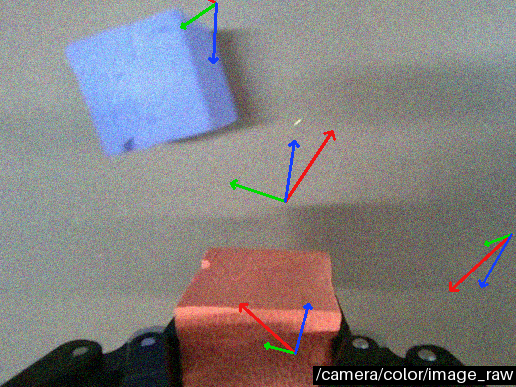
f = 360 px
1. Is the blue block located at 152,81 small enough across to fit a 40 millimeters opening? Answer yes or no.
No.
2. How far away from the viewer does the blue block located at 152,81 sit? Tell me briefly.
Looks like 179 millimeters.
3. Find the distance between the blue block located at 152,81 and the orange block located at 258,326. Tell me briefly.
About 129 millimeters apart.
